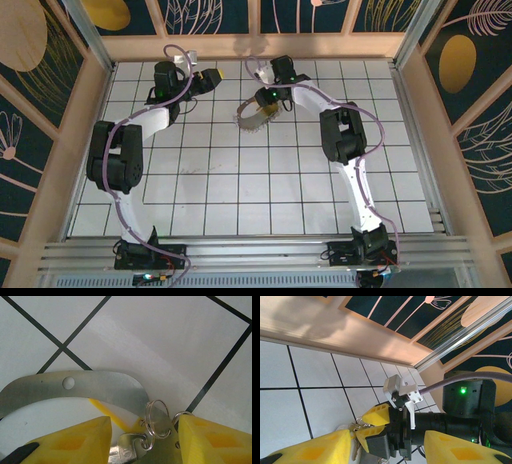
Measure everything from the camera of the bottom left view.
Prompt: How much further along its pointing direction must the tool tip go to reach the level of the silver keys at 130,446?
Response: 0.7 centimetres

